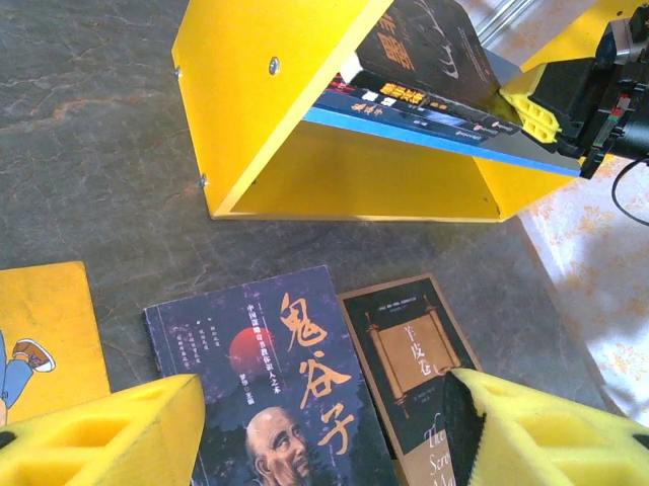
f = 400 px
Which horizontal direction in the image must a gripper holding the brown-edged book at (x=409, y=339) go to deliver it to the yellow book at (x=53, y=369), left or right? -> left
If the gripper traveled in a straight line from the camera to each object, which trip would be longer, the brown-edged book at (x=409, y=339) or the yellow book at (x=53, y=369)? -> the brown-edged book
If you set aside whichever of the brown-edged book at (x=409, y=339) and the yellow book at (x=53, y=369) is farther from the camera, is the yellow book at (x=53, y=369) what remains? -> yes
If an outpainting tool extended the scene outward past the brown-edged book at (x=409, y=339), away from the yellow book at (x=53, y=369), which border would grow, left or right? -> right
